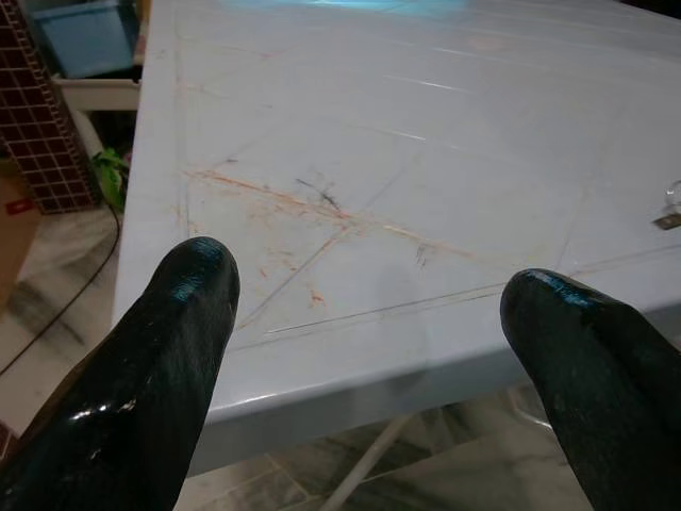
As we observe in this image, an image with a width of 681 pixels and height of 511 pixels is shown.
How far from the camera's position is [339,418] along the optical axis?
0.609ft

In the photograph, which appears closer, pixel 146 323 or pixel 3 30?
pixel 146 323

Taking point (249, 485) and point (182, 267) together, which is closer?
point (182, 267)

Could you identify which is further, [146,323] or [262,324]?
[262,324]

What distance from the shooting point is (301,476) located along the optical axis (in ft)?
2.628

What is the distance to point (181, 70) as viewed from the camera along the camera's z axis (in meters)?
0.401

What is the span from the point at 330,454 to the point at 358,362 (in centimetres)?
73.2

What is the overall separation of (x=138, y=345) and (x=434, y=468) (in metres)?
0.878

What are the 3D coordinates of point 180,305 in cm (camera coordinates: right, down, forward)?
(-2.8, 0.8, 7.3)

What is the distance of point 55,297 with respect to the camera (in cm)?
104.2

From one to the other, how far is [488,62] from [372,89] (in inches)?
6.22

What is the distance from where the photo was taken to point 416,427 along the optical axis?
2.851ft

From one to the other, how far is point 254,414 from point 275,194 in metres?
0.136

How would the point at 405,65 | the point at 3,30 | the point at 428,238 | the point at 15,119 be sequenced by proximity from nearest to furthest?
the point at 428,238, the point at 405,65, the point at 3,30, the point at 15,119

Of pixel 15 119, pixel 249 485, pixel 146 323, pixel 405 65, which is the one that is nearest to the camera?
pixel 146 323

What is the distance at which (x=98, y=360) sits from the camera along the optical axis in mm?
61

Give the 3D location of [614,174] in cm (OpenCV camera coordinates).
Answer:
(18.5, -5.7, 29.4)

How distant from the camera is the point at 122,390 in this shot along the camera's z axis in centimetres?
5.7

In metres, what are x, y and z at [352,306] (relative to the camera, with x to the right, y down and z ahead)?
(0.004, 0.023, 0.200)

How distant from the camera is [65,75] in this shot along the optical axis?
1.062 metres

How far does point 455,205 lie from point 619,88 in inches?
11.25

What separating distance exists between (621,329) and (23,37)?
4.172 feet

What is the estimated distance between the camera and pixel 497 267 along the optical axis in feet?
0.725
